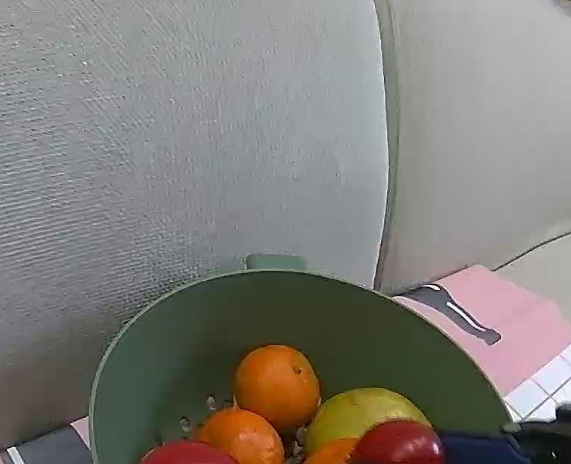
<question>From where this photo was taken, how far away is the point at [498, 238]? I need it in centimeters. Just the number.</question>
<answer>54.3</answer>
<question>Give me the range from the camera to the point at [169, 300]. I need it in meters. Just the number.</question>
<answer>0.265</answer>
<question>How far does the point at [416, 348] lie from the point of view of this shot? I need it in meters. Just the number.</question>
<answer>0.317</answer>
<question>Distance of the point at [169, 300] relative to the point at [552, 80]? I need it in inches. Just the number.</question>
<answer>19.1</answer>
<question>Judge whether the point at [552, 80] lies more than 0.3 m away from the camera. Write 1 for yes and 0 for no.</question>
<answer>1</answer>
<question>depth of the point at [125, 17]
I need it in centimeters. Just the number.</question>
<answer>27.4</answer>
